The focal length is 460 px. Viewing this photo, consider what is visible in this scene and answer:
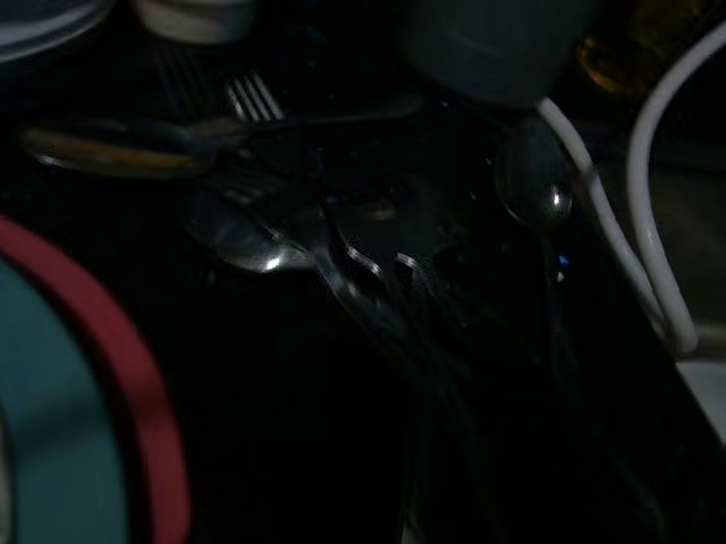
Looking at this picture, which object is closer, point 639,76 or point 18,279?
point 18,279

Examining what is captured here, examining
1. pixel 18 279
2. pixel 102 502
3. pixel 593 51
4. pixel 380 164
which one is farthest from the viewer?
pixel 593 51

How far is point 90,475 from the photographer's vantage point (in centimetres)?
9.2

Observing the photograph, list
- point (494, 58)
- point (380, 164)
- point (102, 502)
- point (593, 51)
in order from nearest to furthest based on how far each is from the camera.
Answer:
point (102, 502) < point (380, 164) < point (494, 58) < point (593, 51)

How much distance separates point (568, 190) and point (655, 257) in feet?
0.20

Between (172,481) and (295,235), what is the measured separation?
0.09m

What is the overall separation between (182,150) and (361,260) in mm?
87

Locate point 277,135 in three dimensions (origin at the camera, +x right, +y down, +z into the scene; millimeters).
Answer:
(-40, -60, 205)

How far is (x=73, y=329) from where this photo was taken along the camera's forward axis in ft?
0.36

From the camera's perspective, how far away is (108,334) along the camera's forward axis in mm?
112

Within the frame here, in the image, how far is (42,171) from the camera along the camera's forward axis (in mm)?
161

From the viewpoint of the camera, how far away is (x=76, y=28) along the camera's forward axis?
202 mm

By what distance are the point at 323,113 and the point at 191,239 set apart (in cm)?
10.5

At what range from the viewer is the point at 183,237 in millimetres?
157

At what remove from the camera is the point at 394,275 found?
16.4 cm

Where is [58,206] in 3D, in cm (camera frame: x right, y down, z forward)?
(-10.3, -2.1, 15.3)

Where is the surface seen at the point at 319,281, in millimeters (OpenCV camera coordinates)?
(-16, 4, 159)

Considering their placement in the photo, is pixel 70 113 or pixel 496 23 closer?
pixel 70 113

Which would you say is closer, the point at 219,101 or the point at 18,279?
the point at 18,279

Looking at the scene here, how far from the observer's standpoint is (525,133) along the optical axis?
227mm

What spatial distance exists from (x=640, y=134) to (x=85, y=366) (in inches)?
10.87

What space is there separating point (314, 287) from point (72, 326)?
0.07 metres

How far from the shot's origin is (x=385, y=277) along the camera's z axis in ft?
0.53
